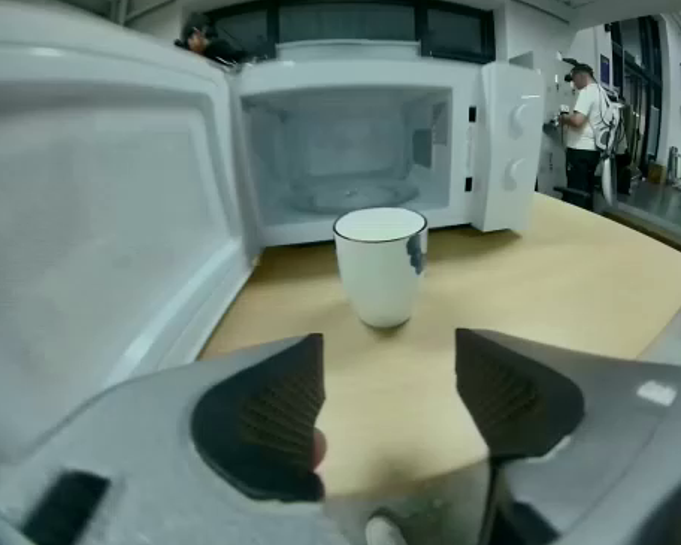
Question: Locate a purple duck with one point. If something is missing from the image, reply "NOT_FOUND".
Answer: NOT_FOUND

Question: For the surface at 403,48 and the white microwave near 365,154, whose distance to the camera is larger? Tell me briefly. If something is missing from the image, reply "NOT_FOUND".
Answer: Looks like the surface at 403,48.

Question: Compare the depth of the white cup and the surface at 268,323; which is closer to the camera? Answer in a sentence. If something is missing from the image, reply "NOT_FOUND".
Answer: The white cup is nearer the lens.

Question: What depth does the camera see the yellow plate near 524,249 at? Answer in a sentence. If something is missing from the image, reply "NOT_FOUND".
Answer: NOT_FOUND

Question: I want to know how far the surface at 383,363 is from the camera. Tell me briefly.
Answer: Approximately 18.8 cm.

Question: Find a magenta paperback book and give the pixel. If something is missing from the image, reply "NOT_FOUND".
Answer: NOT_FOUND

